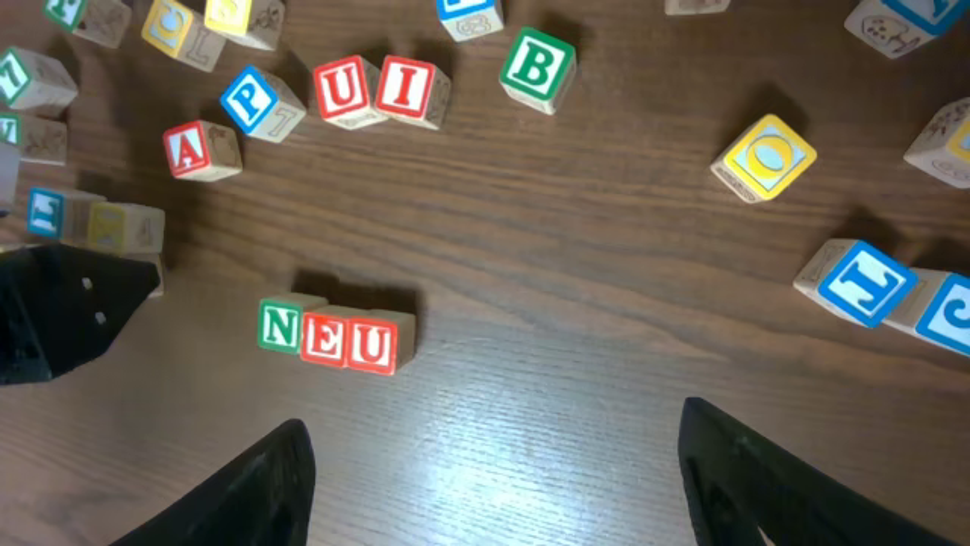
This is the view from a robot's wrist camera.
> From the camera's view, which side of the yellow-faced cube at [769, 156] should I push, left or right, to slide it away from the green-framed cube at [537, 78]?
a: right b: left
b
> If you ran a tape measure from the lens to each object, which of the pale wooden cube at [38, 90] or the yellow-faced cube at [769, 156] would give the larger reading?
a: the yellow-faced cube b: the pale wooden cube
b
> Suppose the pale wooden cube at [38, 90] gets carried past the green-framed cube at [537, 78] to its far side. Would it go right or left across the image?
a: right b: left
a
> If x were measured rightward from the left edge, which of the pale wooden cube at [38, 90] and the image centre would have the higher x, the object or the centre?
a: the centre b: the object
a
> Assuming the yellow-faced cube at [769, 156] and the pale wooden cube at [38, 90] were identical in real size, which would cover more pixels, the pale wooden cube at [38, 90] or the yellow-faced cube at [769, 156]?
a: the yellow-faced cube b: the pale wooden cube
a
> Would moving the gripper left in the camera's view bring it closer to the yellow-faced cube at [769, 156]?
a: no b: yes
a
